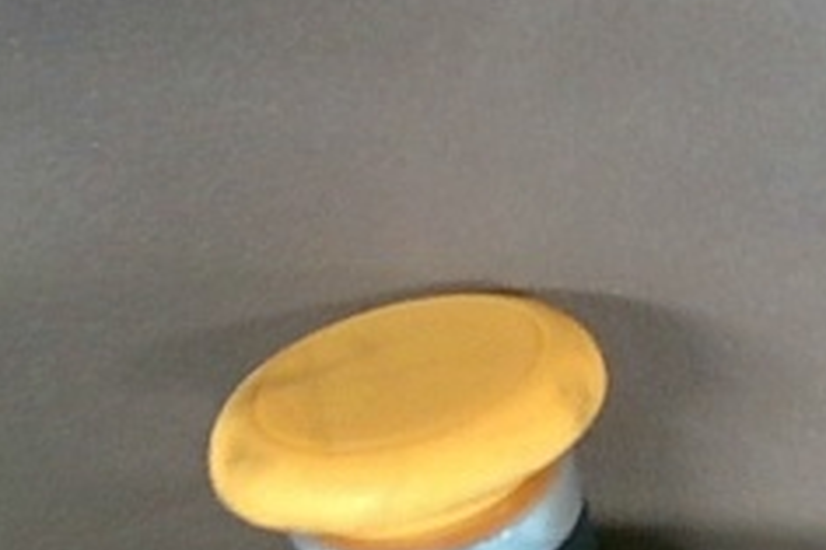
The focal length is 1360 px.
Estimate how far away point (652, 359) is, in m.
0.150
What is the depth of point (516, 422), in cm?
12.8
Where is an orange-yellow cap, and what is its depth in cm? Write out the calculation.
Location: (418, 422)
Endpoints: (218, 423), (589, 423)
Span in the image = 589 − 218 = 371 px
True span ≈ 3.6 cm
Depth = focal length × true span / span in the image = 1360 × 3.6 / 371 = 13.2 cm
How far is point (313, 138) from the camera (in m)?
0.146
